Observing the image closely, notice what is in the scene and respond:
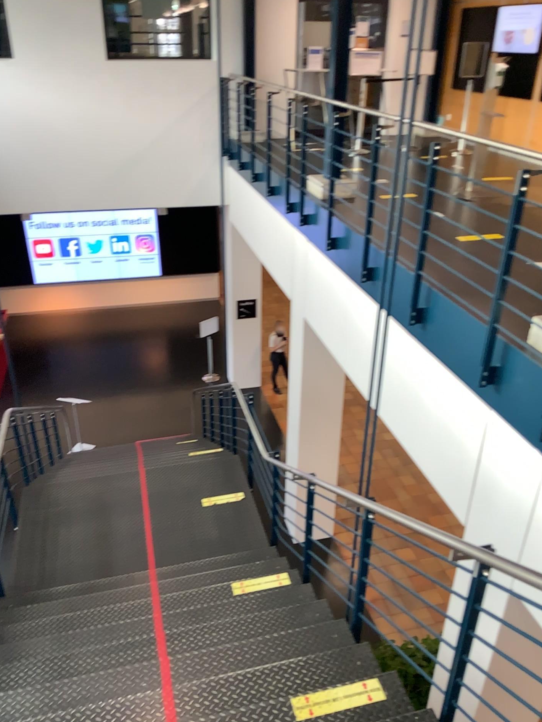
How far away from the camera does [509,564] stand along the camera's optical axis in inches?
137

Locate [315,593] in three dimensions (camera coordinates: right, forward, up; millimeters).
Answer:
(286, 3896, -1491)

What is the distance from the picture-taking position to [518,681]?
4038mm

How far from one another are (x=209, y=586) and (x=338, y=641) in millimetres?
1243

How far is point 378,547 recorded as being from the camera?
2.93m

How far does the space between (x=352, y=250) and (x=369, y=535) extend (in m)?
2.65

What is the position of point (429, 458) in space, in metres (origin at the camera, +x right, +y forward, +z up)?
(1.14, 4.32, -0.70)

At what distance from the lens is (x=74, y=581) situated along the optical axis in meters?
4.60

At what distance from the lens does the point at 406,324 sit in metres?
4.20

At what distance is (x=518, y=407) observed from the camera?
10.9ft

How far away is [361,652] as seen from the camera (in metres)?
2.95

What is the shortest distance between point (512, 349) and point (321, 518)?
1553mm

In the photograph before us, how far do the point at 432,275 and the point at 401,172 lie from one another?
741 mm

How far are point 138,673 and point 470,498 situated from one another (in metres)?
2.15

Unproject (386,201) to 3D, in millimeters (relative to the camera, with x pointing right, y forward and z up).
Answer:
(830, 4301, 1144)

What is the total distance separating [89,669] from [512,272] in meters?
3.01

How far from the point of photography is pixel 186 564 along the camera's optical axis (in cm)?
462

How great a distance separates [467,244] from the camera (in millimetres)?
3350
